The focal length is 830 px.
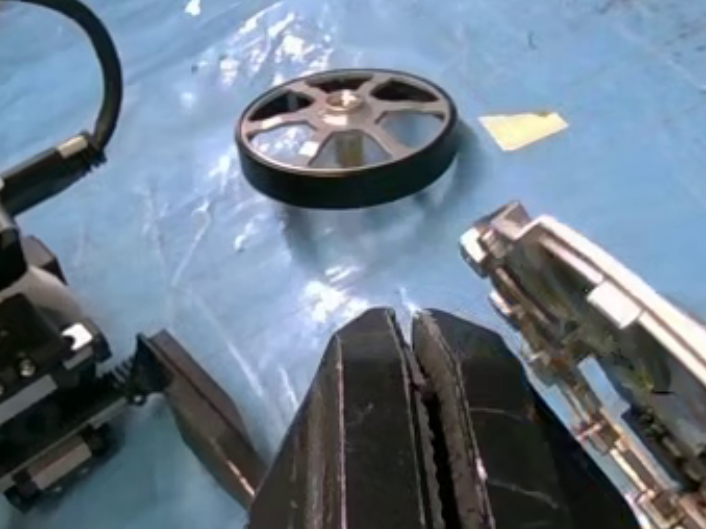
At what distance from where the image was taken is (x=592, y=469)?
71 millimetres

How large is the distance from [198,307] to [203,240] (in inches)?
1.53

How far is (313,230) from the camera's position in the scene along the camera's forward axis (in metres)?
0.309

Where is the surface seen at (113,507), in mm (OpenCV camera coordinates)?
(-73, 74, 246)

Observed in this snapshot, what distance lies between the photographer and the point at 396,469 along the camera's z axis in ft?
0.222

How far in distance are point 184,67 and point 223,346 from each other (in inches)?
9.00

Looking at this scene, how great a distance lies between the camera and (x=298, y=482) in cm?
7.1

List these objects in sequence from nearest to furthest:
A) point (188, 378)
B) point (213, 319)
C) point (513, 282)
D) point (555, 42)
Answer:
1. point (513, 282)
2. point (188, 378)
3. point (213, 319)
4. point (555, 42)

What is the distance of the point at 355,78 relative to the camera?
32.9 centimetres

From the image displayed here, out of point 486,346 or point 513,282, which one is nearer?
point 486,346

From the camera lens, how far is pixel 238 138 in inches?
12.01

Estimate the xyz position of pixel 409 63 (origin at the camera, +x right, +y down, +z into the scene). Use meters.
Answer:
(0.025, -0.089, 0.368)

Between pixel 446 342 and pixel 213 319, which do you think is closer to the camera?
pixel 446 342

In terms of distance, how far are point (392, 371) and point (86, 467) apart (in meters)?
0.208

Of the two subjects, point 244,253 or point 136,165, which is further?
point 136,165

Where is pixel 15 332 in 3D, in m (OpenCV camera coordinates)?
(-0.097, 0.020, 0.232)

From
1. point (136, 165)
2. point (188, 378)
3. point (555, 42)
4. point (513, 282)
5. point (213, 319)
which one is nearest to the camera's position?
point (513, 282)

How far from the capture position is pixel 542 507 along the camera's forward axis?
0.063m

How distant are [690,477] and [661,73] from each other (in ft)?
0.681

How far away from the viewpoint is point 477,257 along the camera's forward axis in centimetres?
12.7

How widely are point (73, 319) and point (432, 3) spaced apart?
243 millimetres

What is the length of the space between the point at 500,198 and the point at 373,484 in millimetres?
227

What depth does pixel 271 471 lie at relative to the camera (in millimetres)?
77
